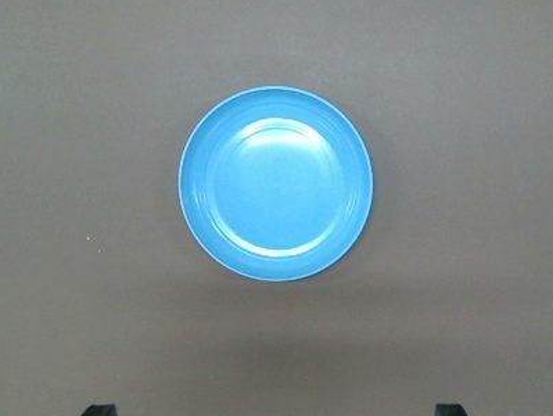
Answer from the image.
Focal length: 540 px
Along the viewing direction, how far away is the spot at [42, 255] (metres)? around 0.605 metres
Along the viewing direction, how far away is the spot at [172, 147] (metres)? around 0.580 metres
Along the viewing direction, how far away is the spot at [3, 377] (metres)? around 0.621 metres
